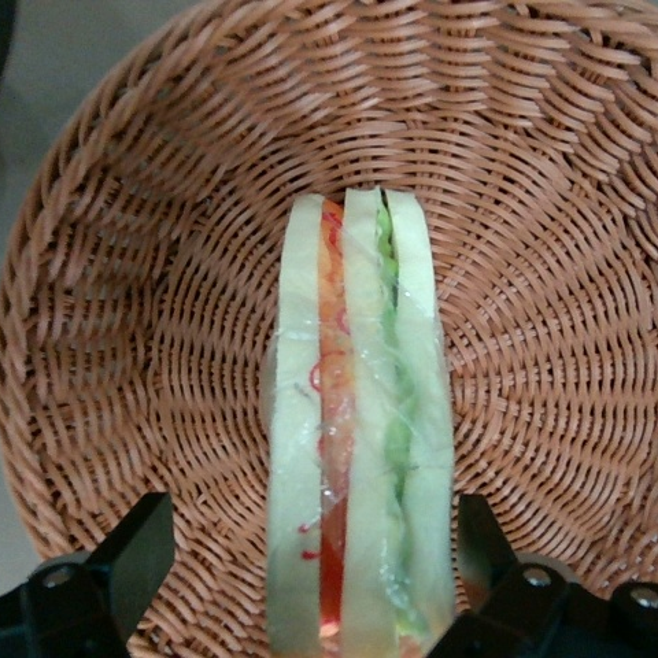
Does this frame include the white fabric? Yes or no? no
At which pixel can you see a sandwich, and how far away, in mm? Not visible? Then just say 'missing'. (355, 411), 139 mm
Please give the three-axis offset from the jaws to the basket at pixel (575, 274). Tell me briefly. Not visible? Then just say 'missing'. Should be 98 mm to the right, 68 mm up and 57 mm forward.
